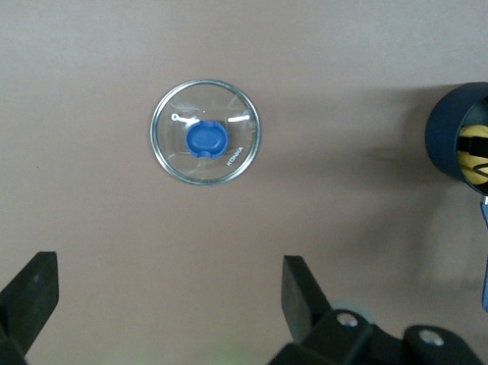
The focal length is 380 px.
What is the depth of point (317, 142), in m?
0.612
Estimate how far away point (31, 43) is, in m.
0.585
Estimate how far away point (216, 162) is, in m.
0.618
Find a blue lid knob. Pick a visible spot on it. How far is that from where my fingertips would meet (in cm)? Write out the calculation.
Where the fingertips would meet: pixel (170, 277), depth ≈ 16.4 cm
Blue lid knob: pixel (207, 136), depth ≈ 54.2 cm
Forward = object depth − fingertip depth = 54.2 − 16.4 = 37.8 cm
Right of the fingertips ≈ 2.9 cm
Down from the fingertips ≈ -5.8 cm
Distance = √(forward² + right² + down²) = √(37.8² + 2.9² + (-5.8)²) = 38.4 cm
